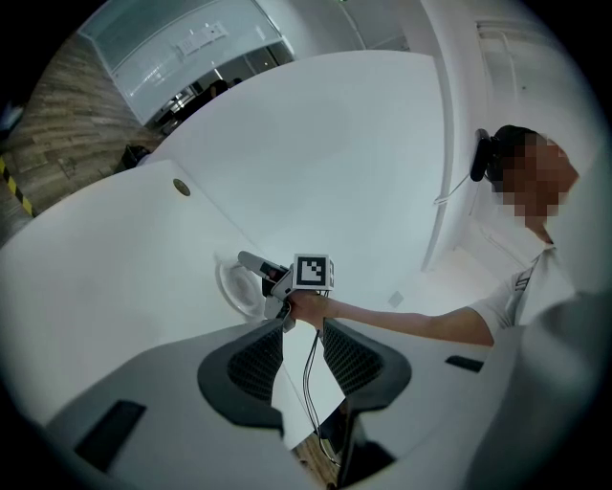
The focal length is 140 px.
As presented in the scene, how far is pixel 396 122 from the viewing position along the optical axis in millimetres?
400

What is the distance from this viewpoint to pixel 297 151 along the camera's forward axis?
0.389 m

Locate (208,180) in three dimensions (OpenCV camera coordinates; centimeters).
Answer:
(-28.7, -18.9, 35.4)

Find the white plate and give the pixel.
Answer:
[229,287]

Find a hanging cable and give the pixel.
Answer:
(306, 376)

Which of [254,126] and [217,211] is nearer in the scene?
[254,126]

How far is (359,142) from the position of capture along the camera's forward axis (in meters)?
0.416

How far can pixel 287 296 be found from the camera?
0.824 ft

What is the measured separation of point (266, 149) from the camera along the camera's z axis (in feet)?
1.181

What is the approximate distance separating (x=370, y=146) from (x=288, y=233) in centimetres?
44.6

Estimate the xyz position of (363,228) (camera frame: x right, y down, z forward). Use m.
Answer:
(0.265, -0.078, 0.648)

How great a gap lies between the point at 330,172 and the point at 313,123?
164 millimetres

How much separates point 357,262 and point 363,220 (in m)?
0.271

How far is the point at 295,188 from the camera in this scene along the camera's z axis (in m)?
0.454

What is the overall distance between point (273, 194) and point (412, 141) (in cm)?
62.7

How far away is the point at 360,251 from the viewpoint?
0.736 meters

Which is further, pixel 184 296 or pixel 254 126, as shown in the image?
pixel 254 126

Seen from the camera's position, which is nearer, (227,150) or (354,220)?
(227,150)

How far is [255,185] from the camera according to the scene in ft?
1.346
